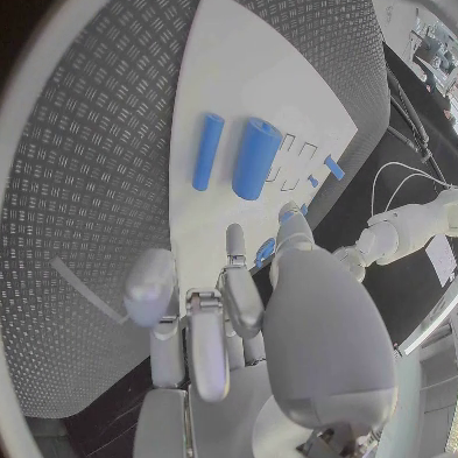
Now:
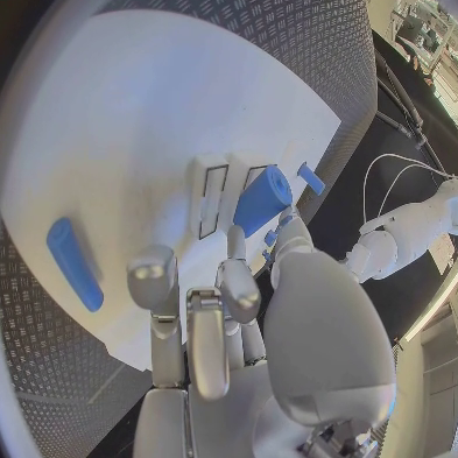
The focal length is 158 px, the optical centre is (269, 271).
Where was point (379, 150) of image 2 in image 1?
[388, 160]
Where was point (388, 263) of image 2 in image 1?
[390, 249]
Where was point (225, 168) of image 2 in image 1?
[293, 139]
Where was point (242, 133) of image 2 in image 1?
[301, 122]
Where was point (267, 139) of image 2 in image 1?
[311, 131]
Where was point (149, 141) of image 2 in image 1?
[264, 107]
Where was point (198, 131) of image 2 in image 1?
[284, 113]
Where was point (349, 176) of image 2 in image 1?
[360, 181]
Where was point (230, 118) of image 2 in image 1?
[298, 111]
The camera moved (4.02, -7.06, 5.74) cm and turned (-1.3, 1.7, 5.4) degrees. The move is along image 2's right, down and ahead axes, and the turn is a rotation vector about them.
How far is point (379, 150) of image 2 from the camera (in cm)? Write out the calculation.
In image 1: (388, 160)
Lens distortion: too large to triangulate
Depth by eye: about 49.1 cm
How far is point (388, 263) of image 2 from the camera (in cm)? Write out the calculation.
In image 1: (390, 249)
Lens distortion: too large to triangulate
Depth by eye: about 27.7 cm
